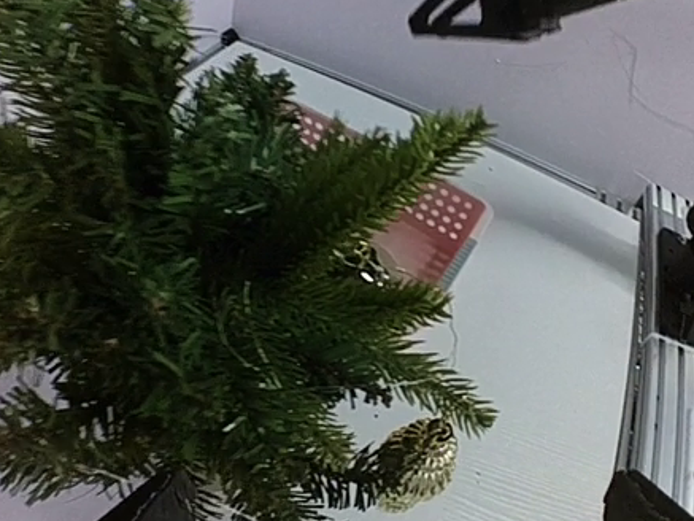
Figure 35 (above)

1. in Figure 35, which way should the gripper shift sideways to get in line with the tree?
left
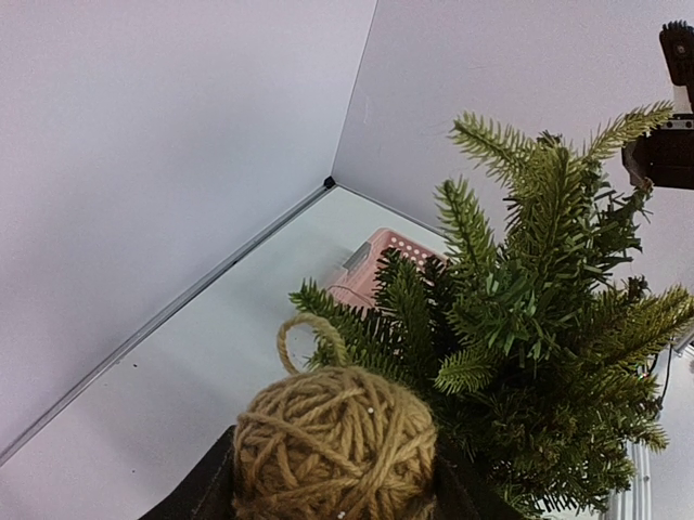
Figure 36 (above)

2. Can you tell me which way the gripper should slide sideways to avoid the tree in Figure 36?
left
